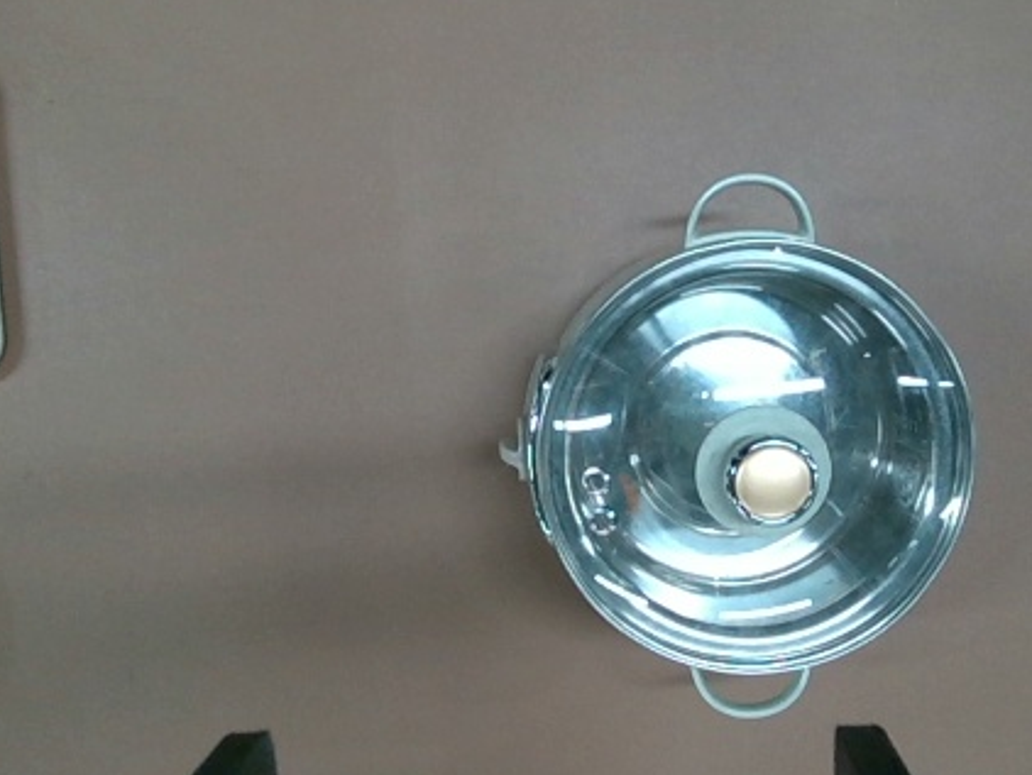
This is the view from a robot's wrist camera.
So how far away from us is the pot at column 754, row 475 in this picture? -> approximately 18.5 in
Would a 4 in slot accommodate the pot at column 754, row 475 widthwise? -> no
